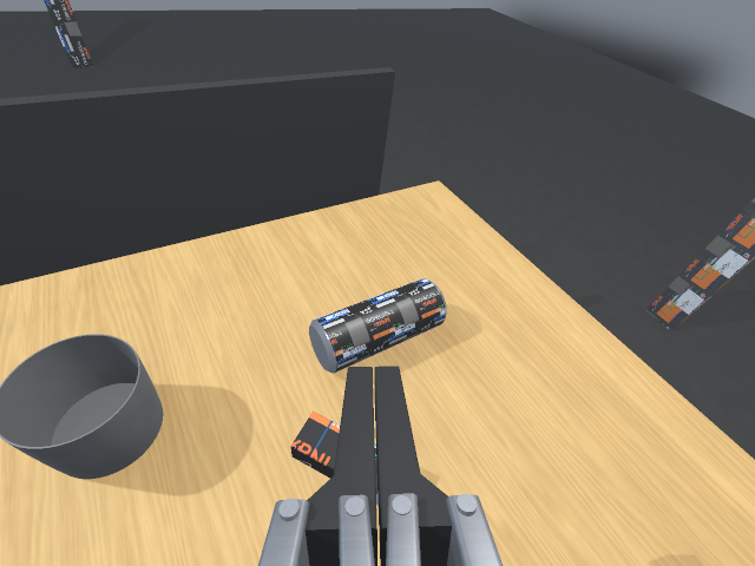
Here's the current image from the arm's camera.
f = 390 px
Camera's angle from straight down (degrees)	44
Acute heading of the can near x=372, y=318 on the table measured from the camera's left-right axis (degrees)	31
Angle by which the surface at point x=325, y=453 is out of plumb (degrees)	90
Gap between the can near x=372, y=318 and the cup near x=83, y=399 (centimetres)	13.4
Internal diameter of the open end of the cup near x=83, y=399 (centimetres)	8.3
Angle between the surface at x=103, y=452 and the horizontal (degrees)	87
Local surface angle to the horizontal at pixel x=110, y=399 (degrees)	0
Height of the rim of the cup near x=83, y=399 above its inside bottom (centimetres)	6.7
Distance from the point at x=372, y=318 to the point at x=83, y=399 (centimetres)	25.4
